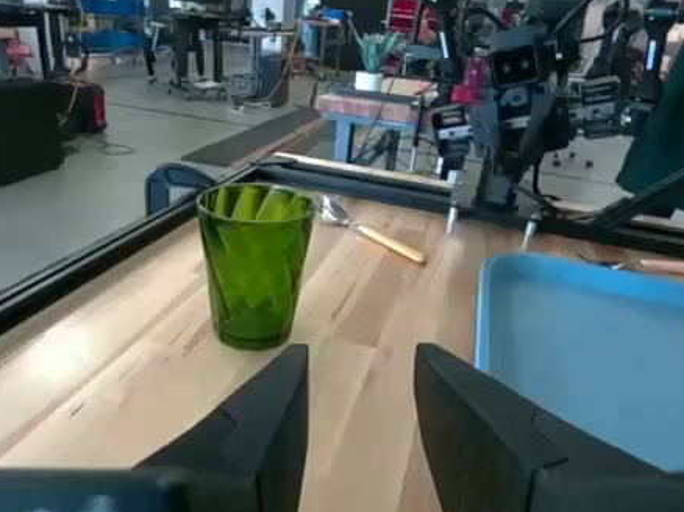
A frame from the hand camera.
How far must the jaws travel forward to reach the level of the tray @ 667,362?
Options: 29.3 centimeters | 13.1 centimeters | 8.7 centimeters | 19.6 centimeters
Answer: 29.3 centimeters
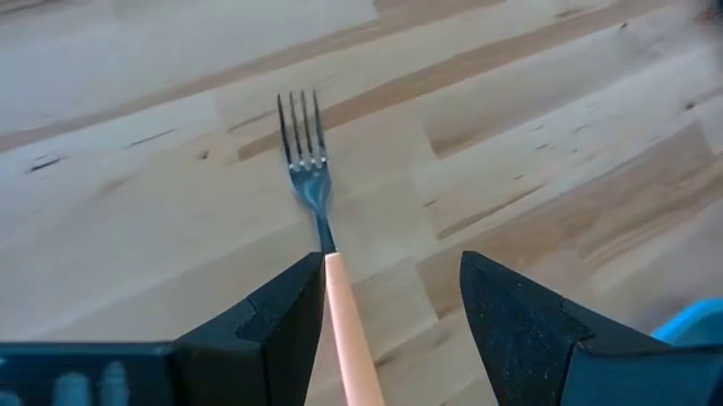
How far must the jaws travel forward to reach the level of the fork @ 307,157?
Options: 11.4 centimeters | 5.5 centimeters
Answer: 11.4 centimeters
